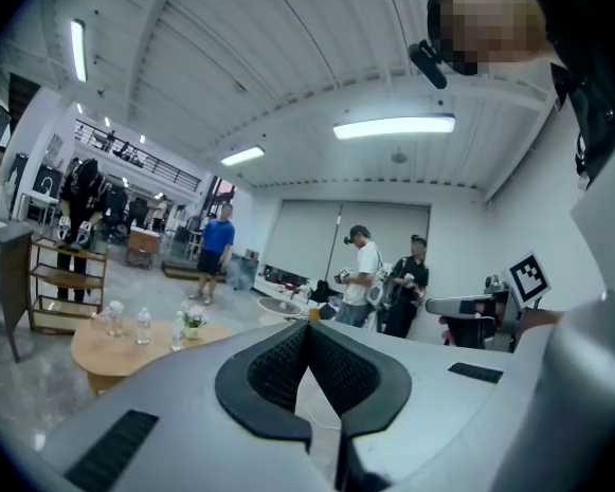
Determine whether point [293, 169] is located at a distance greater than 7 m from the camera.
No
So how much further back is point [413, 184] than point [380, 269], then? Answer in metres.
1.05 m
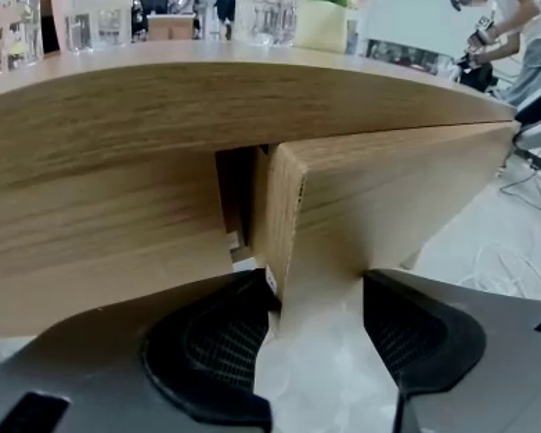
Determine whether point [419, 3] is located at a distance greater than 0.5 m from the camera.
Yes
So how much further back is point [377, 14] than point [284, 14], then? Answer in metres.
1.72 m
